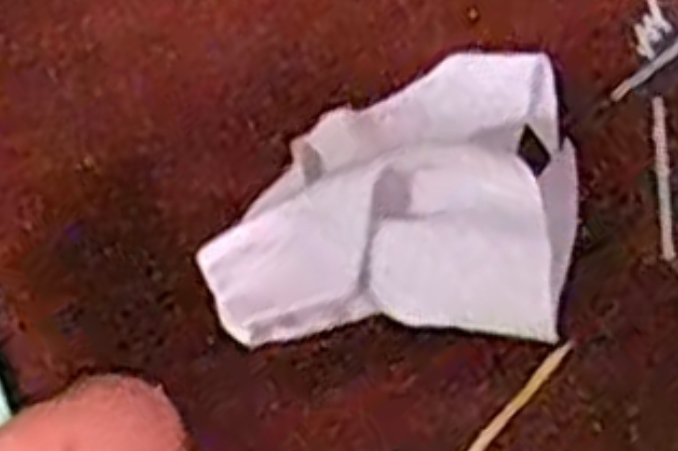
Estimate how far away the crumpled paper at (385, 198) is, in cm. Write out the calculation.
Endpoints: (198, 251), (573, 251)
Actual size ≈ 10.0 cm
Size in pixels = 573 − 198 = 375 px
Focal length ≈ 1530 px
Depth = focal length × actual size ÷ size in pixels = 1530 × 10.0 ÷ 375 = 40.8 cm
